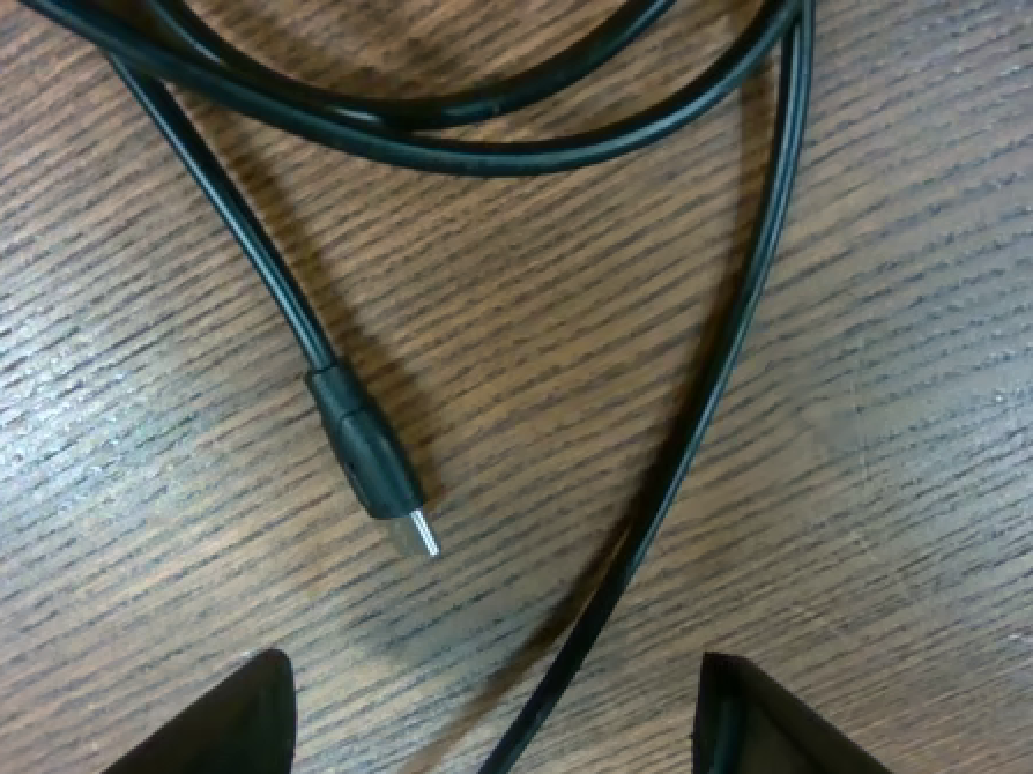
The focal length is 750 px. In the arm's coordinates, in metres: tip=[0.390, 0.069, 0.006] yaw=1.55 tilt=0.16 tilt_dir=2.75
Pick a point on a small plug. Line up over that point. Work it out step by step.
Small plug: at (354, 419)
Spot straight below the gripper: (500, 618)
Offset right in the image: about -0.020 m
Offset up in the image: about 0.032 m
Image right, in the arm's axes = (cos(yaw), sin(yaw)) = (cos(1.55), sin(1.55)) = (0.021, 1.000)
Image up, in the arm's axes = (-sin(yaw), cos(yaw)) = (-1.000, 0.021)
Move = offset right * image right + offset up * image up = -0.020 * (0.021, 1.000) + 0.032 * (-1.000, 0.021) = (-0.032, -0.019) m
Target = tip + move = (0.390, 0.069) + (-0.032, -0.019) = (0.358, 0.050) m
Length of the move = sqrt((-0.032)^2 + (-0.019)^2) = 0.037 m
Lined up to begin with (within 0.02 m)? 0.037 >= 0.02, so no
